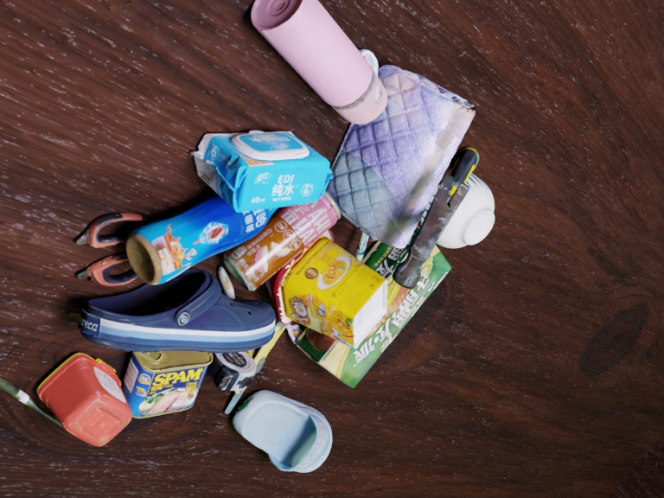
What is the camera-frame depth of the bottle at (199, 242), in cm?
89.3
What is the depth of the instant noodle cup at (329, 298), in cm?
101.3
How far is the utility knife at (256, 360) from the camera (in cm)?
111.4
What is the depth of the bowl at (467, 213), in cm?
116.6
